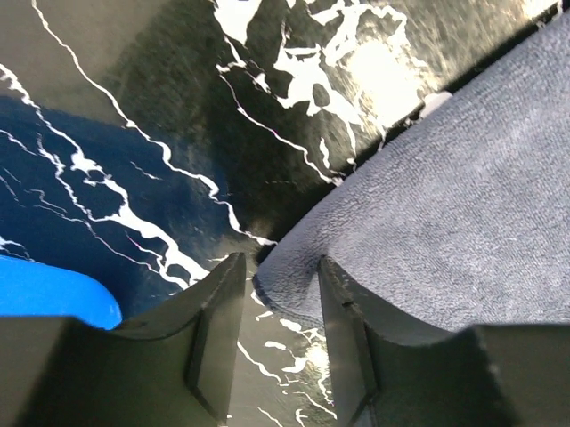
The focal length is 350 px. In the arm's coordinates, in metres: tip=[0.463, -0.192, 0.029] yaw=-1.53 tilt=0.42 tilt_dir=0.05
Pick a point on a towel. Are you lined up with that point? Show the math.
Towel: pixel (450, 224)
Going straight down, the gripper lands at: (282, 250)
Gap right in the picture: about 0.074 m
Gap up in the picture: about 0.014 m
Picture right, in the arm's axes = (cos(yaw), sin(yaw)) = (cos(-1.53), sin(-1.53)) = (0.041, -0.999)
Picture up, in the arm's axes = (-sin(yaw), cos(yaw)) = (0.999, 0.041)
Move = gap right * picture right + gap up * picture up = 0.074 * (0.041, -0.999) + 0.014 * (0.999, 0.041) = (0.017, -0.073) m
Goal = tip + move = (0.463, -0.192) + (0.017, -0.073) = (0.480, -0.265) m
Length of the move = sqrt(0.017^2 + (-0.073)^2) = 0.075 m
Lined up (within 0.02 m)? 0.075 >= 0.02, so no
